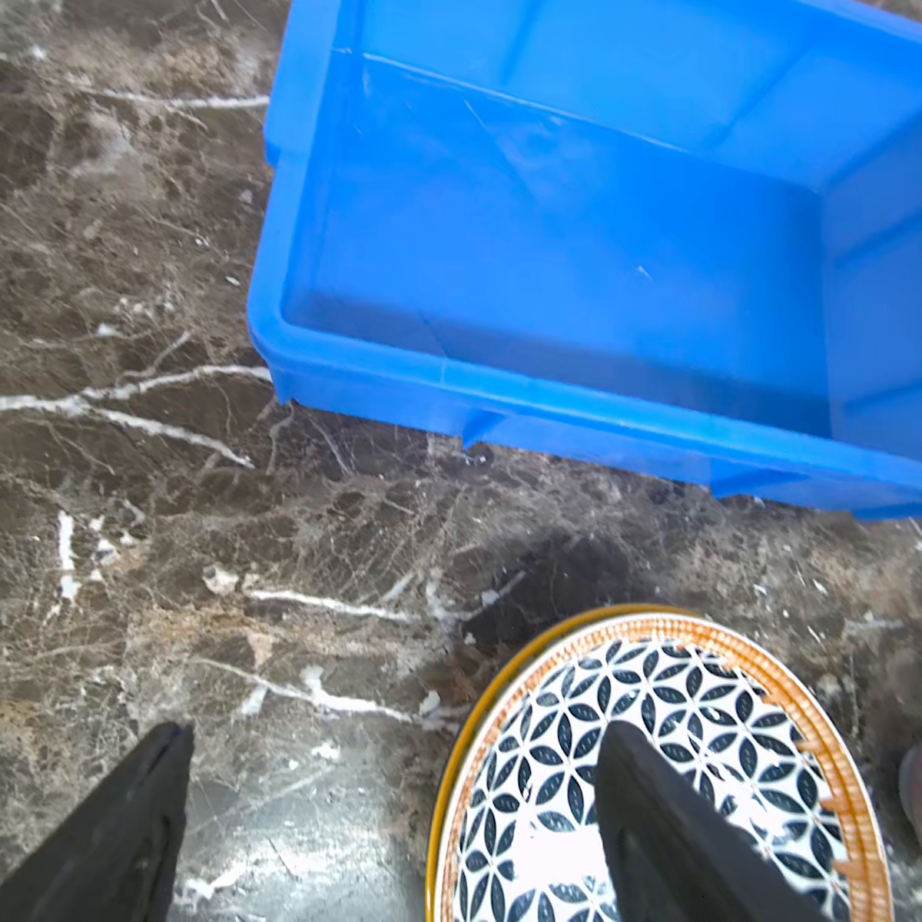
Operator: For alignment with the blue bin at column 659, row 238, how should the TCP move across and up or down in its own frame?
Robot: 17.7 cm right, 5.9 cm up
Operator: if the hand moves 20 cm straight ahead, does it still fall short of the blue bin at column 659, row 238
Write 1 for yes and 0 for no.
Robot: 1
